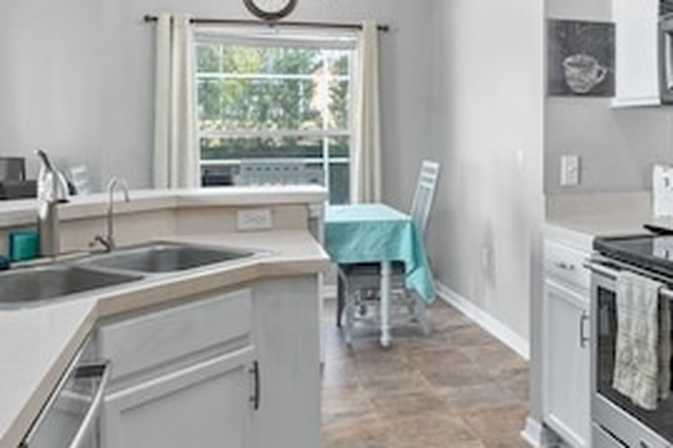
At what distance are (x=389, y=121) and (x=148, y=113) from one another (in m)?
1.78

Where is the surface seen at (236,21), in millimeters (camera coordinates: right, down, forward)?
(-725, -1540, 6317)

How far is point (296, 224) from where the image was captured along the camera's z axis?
3049 mm

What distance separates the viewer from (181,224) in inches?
117

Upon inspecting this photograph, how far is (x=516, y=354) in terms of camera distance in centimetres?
465

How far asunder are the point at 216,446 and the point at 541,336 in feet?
4.79

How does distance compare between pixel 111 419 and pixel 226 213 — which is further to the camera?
pixel 226 213

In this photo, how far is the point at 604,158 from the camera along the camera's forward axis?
10.8ft

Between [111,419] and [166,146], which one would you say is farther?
[166,146]

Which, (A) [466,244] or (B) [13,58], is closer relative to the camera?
(A) [466,244]

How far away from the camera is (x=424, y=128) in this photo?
21.6 ft

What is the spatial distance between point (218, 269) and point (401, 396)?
2.02m

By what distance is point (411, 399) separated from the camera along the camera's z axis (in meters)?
3.98

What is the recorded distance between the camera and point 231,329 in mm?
2268

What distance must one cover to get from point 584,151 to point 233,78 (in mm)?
3813

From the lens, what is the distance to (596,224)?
303 cm

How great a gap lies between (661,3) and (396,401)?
7.32 ft

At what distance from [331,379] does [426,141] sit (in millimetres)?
2768

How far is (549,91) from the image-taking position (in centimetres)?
317

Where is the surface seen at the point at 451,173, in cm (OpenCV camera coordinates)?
(87, -38, 605)

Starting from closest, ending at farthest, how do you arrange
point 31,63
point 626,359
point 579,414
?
point 626,359, point 579,414, point 31,63

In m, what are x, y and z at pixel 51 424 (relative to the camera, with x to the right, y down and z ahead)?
(-0.44, 0.31, 1.47)

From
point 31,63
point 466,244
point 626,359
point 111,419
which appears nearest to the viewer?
point 111,419
